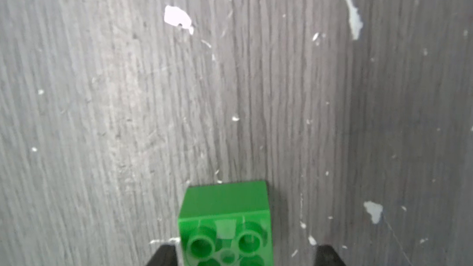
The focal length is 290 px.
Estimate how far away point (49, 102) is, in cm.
10.7
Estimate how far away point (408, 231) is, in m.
0.12
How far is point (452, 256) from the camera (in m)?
0.13
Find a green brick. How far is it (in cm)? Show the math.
Position in the image: (228, 245)
Opposite edges: (181, 245), (272, 236)
Size in pixels = √((272 - 181)² + (245 - 236)²) = 91 px
Actual size ≈ 3.0 cm
Depth = focal length × actual size / size in pixels = 290 × 3.0 / 91 = 9.6 cm
